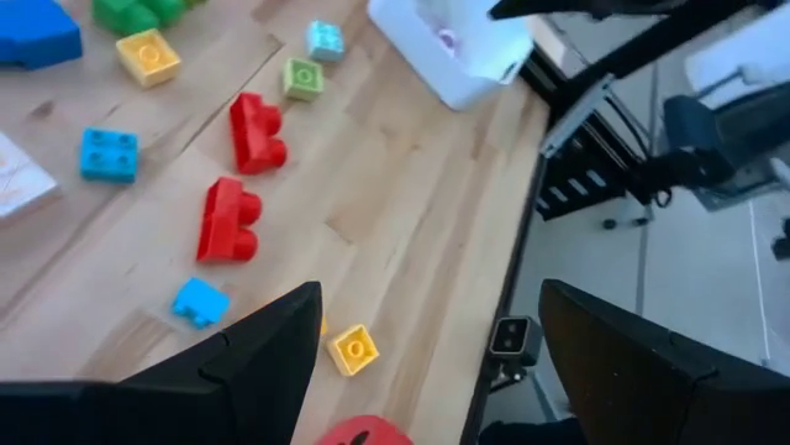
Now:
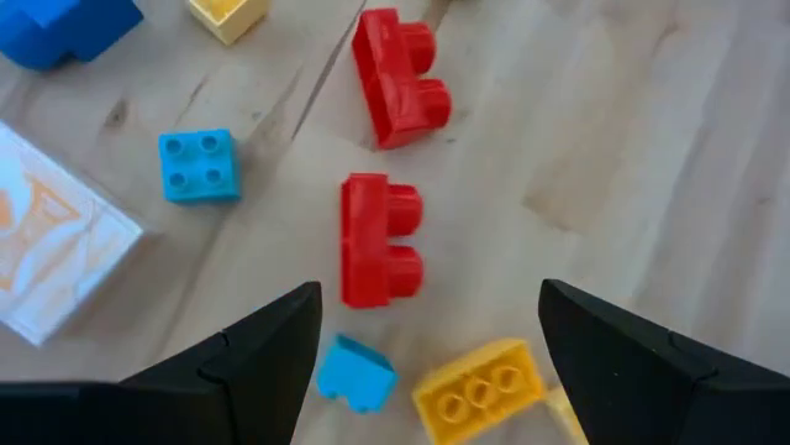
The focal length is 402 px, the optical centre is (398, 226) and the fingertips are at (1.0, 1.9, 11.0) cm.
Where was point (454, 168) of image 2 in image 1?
[284, 194]
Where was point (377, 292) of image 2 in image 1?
[225, 252]
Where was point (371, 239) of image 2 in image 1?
[226, 218]
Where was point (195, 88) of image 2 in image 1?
[112, 108]
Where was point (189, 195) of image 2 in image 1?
[100, 169]
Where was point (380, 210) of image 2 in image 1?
[235, 203]
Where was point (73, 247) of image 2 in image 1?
out of view
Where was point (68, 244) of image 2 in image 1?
out of view
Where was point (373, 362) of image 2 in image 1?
[217, 291]
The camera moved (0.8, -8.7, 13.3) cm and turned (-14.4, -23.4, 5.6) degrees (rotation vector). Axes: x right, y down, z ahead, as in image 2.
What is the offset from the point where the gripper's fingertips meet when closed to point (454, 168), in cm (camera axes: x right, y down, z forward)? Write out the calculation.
Match in image 1: (284, 194)
Lens distortion: small
With the camera's turn undone = (284, 194) rotated by (14.4, 23.4, -5.6) degrees = (443, 93)
Disparity in y = 93 - 168 = -75 px
Pixels from centre = 93 - 226 = -133 px
Depth = (focal length × move down - pixels from centre × move ahead) / disparity = (402 × (-8.7) - (-133) × 13.3) / (-75) = (-3497.4 - (-1768.9)) / (-75) = -1728.5 / (-75) = 23.0 cm
Right of the camera = (x - centre x) × depth / focal length = (454 - 398) × 23.0 / 402 = 3.2 cm
Down from the camera = (y - centre y) × depth / focal length = (168 - 226) × 23.0 / 402 = -3.3 cm
Offset = (right, down, depth) - fingertips = (3.2, -3.3, 23.0) - (1.0, 1.9, 11.0) = (2.2, -5.2, 12.0) cm
Between the fingers? no
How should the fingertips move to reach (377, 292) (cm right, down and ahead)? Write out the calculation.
Match in image 1: (225, 252)
Lens distortion: small
With the camera's turn undone = (225, 252) rotated by (14.4, 23.4, -5.6) degrees = (397, 159)
Disparity in y = 159 - 292 = -133 px
Pixels from centre = 159 - 226 = -67 px
Depth = (focal length × move down - pixels from centre × move ahead) / disparity = (402 × (-8.7) - (-67) × 13.3) / (-133) = (-3497.4 - (-891.1)) / (-133) = -2606.3 / (-133) = 19.6 cm
Right of the camera = (x - centre x) × depth / focal length = (377 - 398) × 19.6 / 402 = -1.0 cm
Down from the camera = (y - centre y) × depth / focal length = (292 - 226) × 19.6 / 402 = 3.2 cm
Offset = (right, down, depth) - fingertips = (-1.0, 3.2, 19.6) - (1.0, 1.9, 11.0) = (-2.0, 1.3, 8.6) cm
Between the fingers? no
